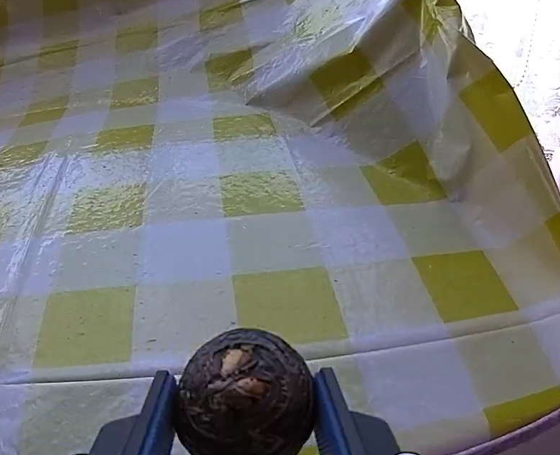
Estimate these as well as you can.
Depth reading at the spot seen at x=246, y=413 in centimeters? 9.8 cm.
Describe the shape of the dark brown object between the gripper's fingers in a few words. Round
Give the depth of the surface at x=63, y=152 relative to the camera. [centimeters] 37.8 cm.
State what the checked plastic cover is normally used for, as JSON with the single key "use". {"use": "covering and protecting a table"}
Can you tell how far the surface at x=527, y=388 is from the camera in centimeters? 19.8 cm.
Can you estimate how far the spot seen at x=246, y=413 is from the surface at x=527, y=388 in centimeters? 17.6 cm.
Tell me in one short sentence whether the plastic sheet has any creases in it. Yes, the plastic sheet is creased.
